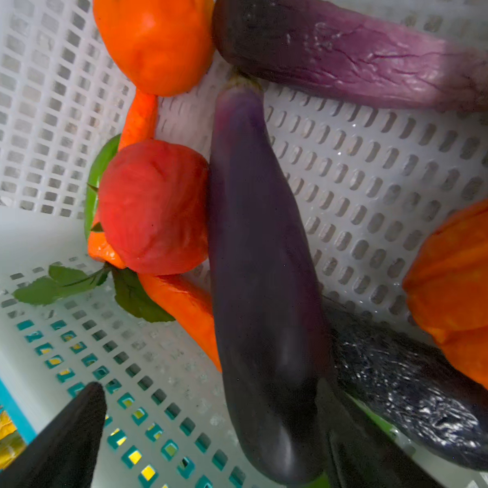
Input: For the quickest grab of the white basket at column 18, row 126, should the gripper parked at the right or left edge of the picture be used?
Output: left
Input: In image terms, which way, right or left, should the gripper shift to go from the dark purple eggplant at column 263, row 296 over to the red fruit at column 153, row 206?
Output: left
Input: Scanning this image left to right, as in English, would you reach the white basket at column 18, row 126 after or before the centre?
Output: before
Input: If I poke the red fruit at column 153, row 206 on its left side, will it slide toward the centre of the photo?
Output: yes
Input: Scrolling through this picture from its lower end, which of the dark purple eggplant at column 263, row 296 or the red fruit at column 153, row 206 do you come across first?
Output: the dark purple eggplant
